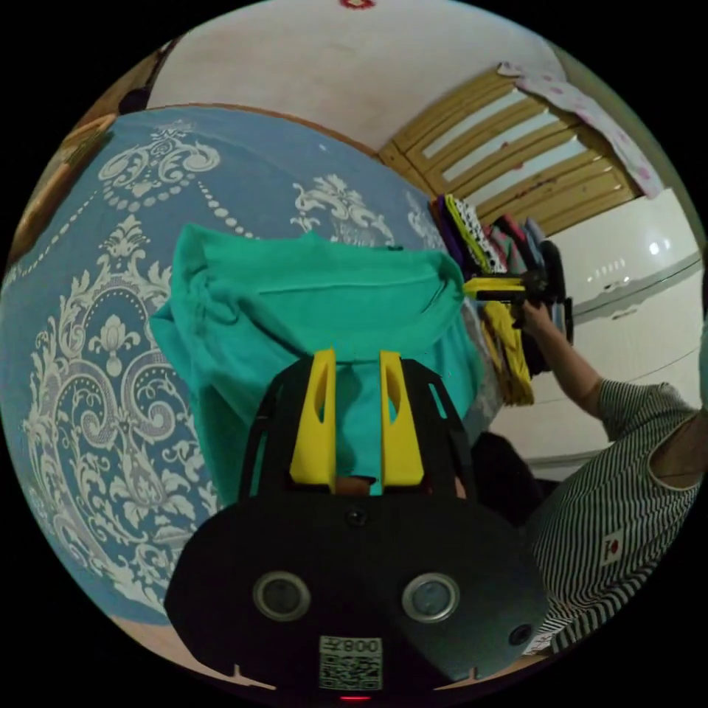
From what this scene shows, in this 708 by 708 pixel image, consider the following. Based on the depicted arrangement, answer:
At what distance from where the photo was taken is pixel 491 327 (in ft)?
2.493

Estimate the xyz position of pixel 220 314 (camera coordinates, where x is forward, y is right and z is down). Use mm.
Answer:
(188, -143, -48)

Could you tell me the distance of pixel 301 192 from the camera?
1.158 ft

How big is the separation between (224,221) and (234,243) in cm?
10.2

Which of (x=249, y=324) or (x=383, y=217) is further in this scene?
(x=383, y=217)

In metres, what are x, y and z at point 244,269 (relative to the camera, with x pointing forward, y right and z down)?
(0.225, -0.142, -0.115)

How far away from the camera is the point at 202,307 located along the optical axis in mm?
166

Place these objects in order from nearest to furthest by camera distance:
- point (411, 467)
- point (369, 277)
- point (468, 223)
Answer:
point (411, 467) → point (369, 277) → point (468, 223)

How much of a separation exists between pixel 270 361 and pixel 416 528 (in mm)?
219

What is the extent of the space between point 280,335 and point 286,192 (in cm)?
33.8

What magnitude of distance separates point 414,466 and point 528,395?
0.929 metres

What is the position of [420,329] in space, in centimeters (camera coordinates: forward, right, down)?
(41.0, 13.0, -6.3)

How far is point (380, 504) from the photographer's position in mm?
50

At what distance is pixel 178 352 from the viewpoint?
164 millimetres

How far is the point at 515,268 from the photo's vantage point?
100.6cm

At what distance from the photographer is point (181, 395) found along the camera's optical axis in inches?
7.03

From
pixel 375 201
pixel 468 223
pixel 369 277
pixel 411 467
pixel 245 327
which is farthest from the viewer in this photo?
pixel 468 223

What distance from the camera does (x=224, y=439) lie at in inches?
6.59

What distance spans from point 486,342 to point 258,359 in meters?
0.860

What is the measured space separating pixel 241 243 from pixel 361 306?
8.51 inches

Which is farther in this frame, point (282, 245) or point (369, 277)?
point (369, 277)

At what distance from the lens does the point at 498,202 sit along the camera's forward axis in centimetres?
129.0

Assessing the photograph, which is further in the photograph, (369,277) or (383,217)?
(383,217)
